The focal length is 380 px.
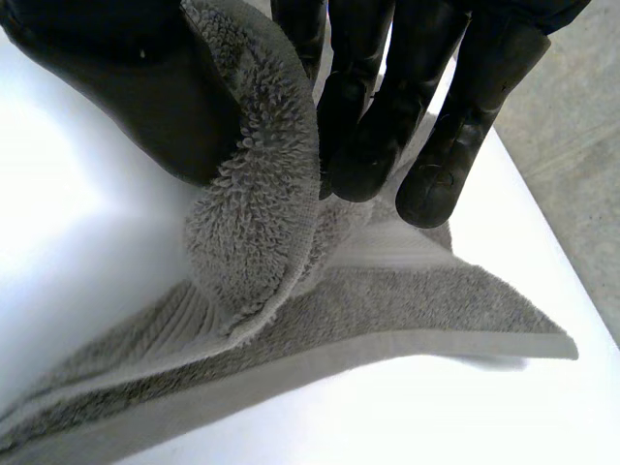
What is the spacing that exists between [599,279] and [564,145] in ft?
0.71

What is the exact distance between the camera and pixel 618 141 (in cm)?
55.6

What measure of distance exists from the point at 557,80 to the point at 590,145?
0.396 ft

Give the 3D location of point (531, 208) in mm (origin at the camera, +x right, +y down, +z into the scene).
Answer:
(361, -33, 610)

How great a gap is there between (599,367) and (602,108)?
0.38 meters

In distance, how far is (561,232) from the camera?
2.012ft

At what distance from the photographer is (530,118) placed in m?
0.65

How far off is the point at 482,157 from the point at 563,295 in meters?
0.23

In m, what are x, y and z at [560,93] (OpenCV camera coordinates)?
(0.410, -0.220, 0.611)

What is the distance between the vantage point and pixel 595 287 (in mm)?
580

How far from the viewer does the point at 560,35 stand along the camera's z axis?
0.61 meters

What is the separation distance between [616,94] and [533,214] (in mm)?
205

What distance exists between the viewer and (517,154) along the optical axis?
2.169ft

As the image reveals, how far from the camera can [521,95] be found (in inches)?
25.74

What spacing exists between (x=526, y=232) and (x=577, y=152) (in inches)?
6.81

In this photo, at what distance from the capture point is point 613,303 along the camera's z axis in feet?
1.85

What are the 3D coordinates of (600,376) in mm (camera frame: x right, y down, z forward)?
(369, 185, 475)

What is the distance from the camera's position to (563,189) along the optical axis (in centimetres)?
61.0
